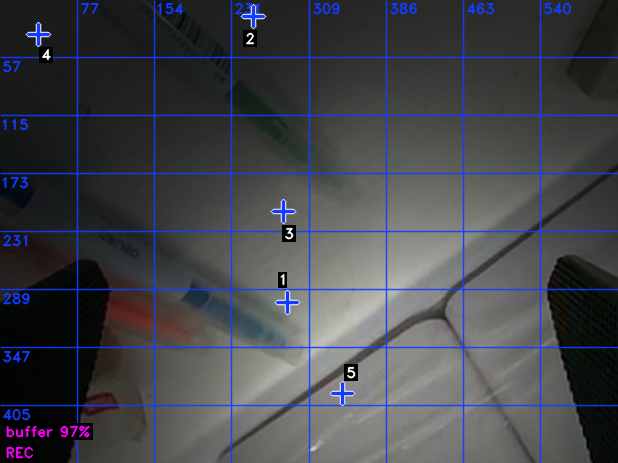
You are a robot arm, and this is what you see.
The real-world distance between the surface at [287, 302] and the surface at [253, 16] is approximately 4 in.
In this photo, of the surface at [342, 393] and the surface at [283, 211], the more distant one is the surface at [342, 393].
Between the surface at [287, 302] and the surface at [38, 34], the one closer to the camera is the surface at [38, 34].
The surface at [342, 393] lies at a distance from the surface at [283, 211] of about 3 in.
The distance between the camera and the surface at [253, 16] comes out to 6 in.
